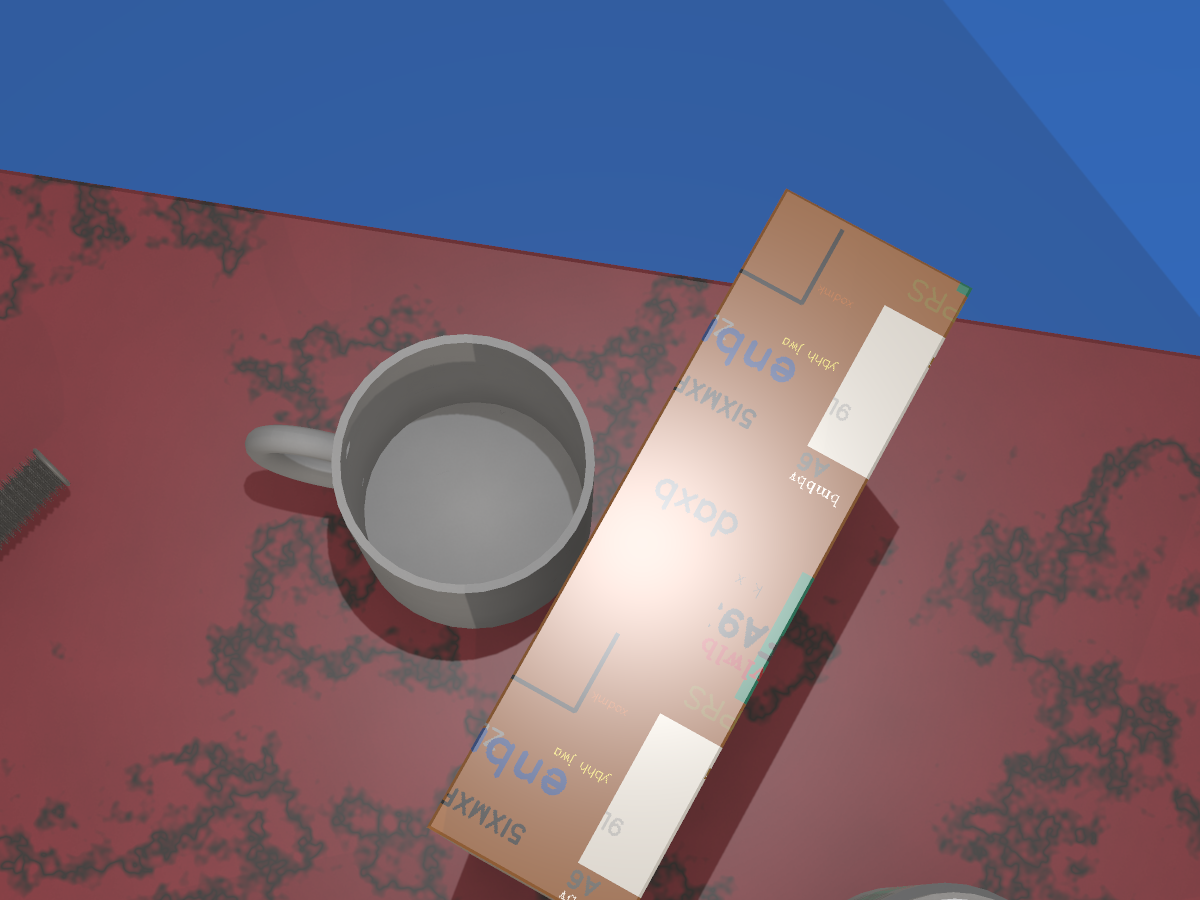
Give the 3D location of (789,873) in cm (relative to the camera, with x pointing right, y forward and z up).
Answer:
(7.1, 94.7, -15.8)

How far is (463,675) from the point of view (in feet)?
3.147

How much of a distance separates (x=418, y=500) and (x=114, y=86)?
80.5 cm

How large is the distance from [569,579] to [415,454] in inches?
11.91

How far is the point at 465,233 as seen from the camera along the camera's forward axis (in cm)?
167.0

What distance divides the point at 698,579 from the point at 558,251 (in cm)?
100.8

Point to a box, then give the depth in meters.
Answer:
(700, 559), 0.677 meters

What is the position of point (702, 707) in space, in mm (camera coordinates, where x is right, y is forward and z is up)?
(27, 670, -68)

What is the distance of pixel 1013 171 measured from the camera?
168.2cm

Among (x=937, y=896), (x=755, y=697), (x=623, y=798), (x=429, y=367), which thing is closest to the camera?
(x=623, y=798)

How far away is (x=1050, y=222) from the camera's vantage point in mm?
1676

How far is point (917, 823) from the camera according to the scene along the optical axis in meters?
0.951

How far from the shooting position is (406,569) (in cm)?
96.2

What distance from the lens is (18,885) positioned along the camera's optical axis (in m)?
0.943

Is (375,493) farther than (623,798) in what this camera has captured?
Yes

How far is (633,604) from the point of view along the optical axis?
67.5 cm

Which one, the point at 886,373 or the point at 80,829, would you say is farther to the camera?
the point at 80,829

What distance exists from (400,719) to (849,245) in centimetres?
33.8
